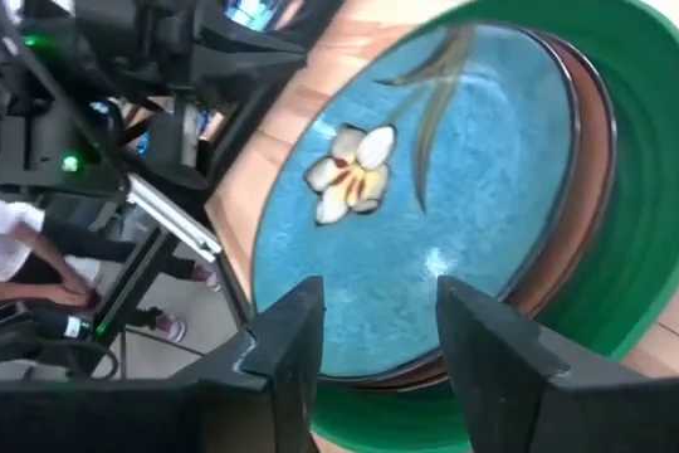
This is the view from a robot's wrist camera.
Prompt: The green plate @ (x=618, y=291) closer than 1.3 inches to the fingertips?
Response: No.

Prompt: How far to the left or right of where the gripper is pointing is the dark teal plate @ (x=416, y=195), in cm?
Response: 2.2 right

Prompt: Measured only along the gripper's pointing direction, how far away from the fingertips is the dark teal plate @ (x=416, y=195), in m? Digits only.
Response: 0.113

